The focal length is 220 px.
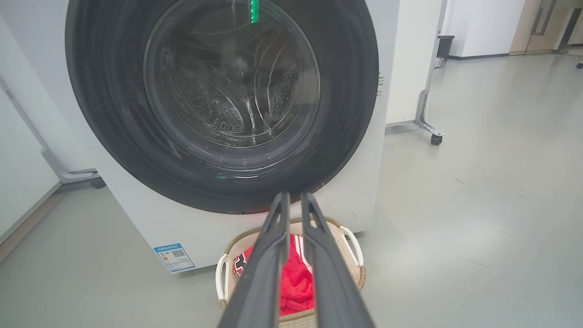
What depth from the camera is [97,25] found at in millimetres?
282

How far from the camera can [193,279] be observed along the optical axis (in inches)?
21.61

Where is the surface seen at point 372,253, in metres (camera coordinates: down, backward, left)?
(0.235, -0.657, -0.237)

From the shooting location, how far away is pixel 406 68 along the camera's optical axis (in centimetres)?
97.2

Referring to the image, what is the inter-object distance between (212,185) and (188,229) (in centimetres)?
15.4

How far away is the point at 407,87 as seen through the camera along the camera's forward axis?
102.3cm

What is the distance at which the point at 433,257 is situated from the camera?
66.3cm

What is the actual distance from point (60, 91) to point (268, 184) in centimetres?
36.6

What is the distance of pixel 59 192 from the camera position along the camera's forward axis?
2.768 ft

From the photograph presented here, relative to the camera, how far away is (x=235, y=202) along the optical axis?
18.19 inches

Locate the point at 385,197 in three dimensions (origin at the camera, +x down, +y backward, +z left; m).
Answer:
(0.092, -0.886, -0.367)

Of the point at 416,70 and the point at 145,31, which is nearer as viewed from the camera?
the point at 145,31

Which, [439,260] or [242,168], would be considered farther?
[439,260]

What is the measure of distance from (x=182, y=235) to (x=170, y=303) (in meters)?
0.153

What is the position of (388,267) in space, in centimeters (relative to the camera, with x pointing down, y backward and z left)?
(26.1, -62.4, -27.1)

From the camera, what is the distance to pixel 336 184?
0.510m

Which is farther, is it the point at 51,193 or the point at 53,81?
the point at 51,193

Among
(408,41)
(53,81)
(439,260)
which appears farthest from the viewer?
(408,41)

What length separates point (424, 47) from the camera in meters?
0.928

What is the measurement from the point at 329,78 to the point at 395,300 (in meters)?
0.542

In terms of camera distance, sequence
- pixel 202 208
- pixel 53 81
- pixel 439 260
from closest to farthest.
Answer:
pixel 53 81 → pixel 202 208 → pixel 439 260

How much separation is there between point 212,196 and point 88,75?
270 millimetres

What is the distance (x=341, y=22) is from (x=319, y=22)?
0.035 meters
